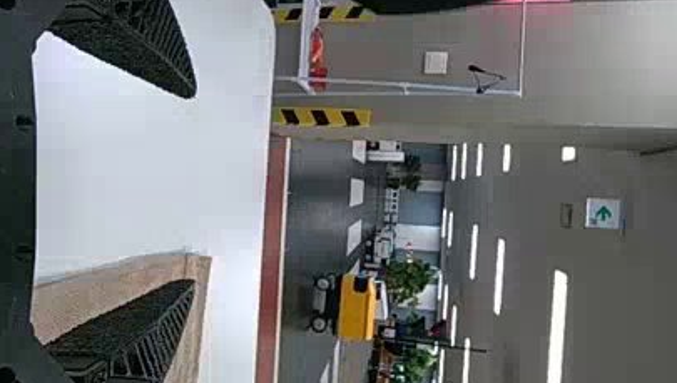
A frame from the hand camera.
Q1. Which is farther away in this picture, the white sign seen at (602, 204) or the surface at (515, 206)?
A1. the surface at (515, 206)

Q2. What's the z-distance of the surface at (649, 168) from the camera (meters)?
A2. ~2.480 m

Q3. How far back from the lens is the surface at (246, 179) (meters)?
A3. ~0.539 m

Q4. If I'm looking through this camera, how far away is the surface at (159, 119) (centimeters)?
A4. ~34.3 cm

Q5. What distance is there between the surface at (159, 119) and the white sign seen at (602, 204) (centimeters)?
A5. ~322.8 cm

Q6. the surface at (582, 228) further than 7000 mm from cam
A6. no

